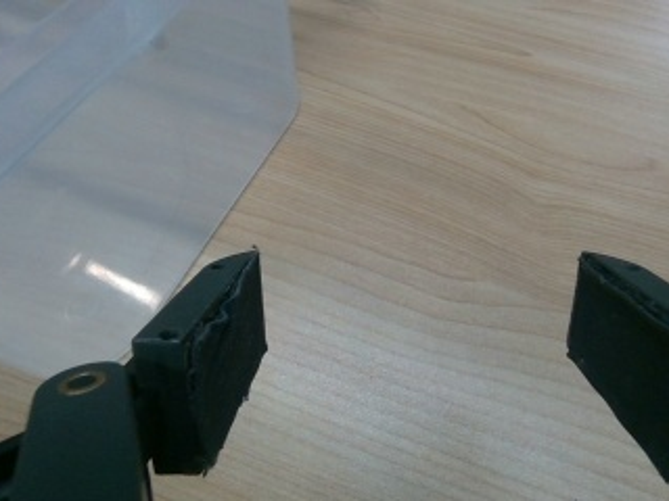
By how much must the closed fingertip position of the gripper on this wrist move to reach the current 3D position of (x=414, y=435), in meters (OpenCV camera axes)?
(0.008, 0.056, 0.041)

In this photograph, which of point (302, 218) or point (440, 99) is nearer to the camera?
point (302, 218)

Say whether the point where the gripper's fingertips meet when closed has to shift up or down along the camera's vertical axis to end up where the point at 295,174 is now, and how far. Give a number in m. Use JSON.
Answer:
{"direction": "up", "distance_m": 0.041}

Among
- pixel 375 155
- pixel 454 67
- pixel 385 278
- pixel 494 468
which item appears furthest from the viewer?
pixel 454 67

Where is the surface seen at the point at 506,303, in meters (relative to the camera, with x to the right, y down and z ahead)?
(0.068, 0.021, 0.174)

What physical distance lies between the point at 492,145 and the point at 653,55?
0.128 metres

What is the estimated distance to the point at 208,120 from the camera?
7.56 inches

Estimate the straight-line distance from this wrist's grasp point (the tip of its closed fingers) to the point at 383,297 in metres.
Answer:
0.068

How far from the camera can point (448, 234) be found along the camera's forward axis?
0.627 ft

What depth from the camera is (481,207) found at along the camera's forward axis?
19.7 centimetres

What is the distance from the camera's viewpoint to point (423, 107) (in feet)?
0.755

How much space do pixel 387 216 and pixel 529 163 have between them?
0.076 metres

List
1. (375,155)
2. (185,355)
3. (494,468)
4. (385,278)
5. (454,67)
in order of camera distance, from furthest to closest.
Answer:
(454,67) > (375,155) > (385,278) > (494,468) > (185,355)

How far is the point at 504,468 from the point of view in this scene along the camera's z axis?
14.5 cm

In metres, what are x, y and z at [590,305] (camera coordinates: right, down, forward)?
(0.051, 0.011, 0.086)

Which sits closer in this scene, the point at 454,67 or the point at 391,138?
the point at 391,138

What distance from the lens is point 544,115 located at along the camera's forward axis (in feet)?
0.736

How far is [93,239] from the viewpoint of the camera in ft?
0.646

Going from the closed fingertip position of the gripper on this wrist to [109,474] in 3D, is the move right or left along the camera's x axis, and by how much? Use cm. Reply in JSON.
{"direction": "left", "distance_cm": 4.4}

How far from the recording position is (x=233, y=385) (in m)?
0.084

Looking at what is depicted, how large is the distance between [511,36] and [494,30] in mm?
11

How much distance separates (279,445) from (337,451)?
0.77 inches

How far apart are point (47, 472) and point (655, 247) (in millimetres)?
215

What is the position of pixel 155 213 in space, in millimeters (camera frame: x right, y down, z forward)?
(-76, -16, 202)

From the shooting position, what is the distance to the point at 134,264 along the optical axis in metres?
0.190

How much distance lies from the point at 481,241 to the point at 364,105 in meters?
0.096
